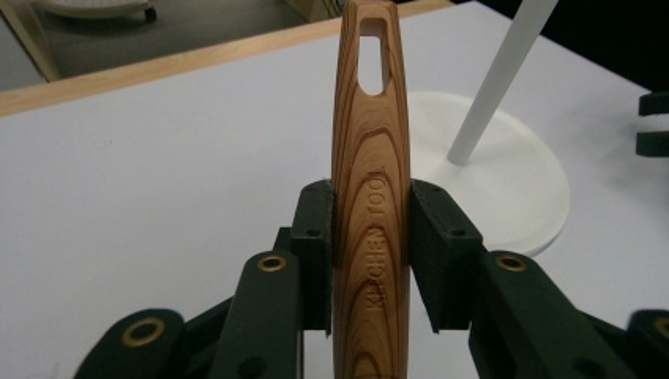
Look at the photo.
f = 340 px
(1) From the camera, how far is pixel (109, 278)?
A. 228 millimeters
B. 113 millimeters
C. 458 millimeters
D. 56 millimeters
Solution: A. 228 millimeters
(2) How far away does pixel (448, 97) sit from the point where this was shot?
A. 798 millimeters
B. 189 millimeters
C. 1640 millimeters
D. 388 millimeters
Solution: D. 388 millimeters
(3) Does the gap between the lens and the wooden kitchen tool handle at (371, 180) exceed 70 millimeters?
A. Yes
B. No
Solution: A. Yes
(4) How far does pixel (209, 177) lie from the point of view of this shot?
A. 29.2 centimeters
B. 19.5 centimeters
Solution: A. 29.2 centimeters
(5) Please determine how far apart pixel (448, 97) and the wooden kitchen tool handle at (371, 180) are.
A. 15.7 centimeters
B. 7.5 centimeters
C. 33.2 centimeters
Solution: C. 33.2 centimeters
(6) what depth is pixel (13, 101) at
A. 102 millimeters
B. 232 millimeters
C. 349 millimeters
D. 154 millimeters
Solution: C. 349 millimeters
